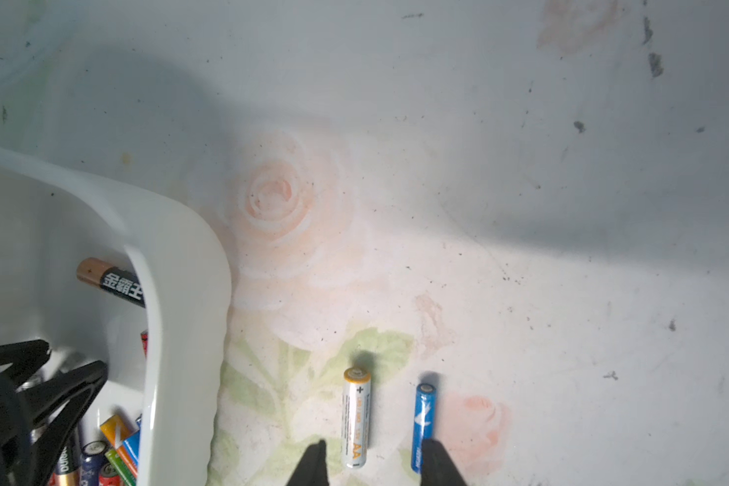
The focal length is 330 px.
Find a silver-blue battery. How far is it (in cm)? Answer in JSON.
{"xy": [425, 402], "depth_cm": 16.7}
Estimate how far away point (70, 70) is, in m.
0.187
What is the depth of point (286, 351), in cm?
18.8
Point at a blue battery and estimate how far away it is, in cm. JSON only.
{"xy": [92, 451], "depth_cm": 21.6}
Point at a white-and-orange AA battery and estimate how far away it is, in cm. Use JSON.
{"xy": [356, 400], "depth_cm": 17.0}
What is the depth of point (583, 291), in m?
0.153
